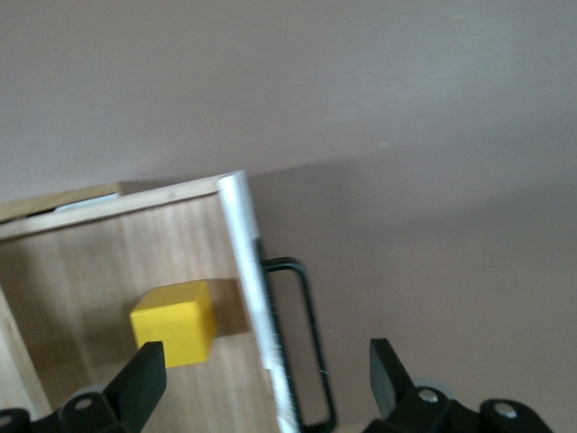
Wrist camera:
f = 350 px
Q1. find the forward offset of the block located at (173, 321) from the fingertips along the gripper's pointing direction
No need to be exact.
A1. Approximately 9 centimetres

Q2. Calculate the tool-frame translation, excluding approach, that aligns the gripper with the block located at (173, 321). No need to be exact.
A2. Left: 8 centimetres, down: 3 centimetres

